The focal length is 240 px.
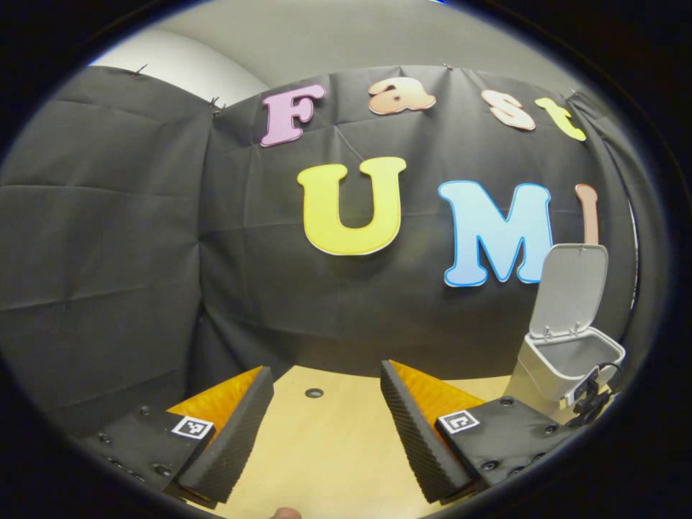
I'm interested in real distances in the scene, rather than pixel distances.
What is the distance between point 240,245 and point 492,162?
3.002 feet

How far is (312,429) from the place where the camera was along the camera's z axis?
0.424m

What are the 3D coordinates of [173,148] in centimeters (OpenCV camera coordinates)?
(-71.0, -55.0, 66.1)

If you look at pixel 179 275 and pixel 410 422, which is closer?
pixel 410 422

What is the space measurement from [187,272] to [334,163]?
0.740m

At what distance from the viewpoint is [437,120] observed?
1.885ft

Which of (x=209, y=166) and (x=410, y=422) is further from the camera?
(x=209, y=166)

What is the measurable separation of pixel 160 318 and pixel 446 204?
41.37 inches

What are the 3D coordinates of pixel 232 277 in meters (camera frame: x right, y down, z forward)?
(-0.430, 0.078, 0.798)

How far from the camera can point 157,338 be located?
586mm

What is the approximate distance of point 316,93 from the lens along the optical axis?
67.8 cm

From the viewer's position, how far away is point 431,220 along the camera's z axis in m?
0.608

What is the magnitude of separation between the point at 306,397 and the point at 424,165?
855 millimetres

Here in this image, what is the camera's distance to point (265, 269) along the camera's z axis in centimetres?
75.5

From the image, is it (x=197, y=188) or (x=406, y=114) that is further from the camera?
(x=197, y=188)

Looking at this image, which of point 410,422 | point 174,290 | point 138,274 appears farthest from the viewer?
point 174,290

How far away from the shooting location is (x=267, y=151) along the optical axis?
0.735 m

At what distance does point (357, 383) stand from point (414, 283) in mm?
409

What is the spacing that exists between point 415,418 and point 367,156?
2.378 feet

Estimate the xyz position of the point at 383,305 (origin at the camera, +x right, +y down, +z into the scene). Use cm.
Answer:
(11.0, 15.1, 65.7)

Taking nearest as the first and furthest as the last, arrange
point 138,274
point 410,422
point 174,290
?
point 410,422 → point 138,274 → point 174,290

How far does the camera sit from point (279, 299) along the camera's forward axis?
29.44 inches

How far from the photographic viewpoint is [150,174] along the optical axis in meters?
0.580
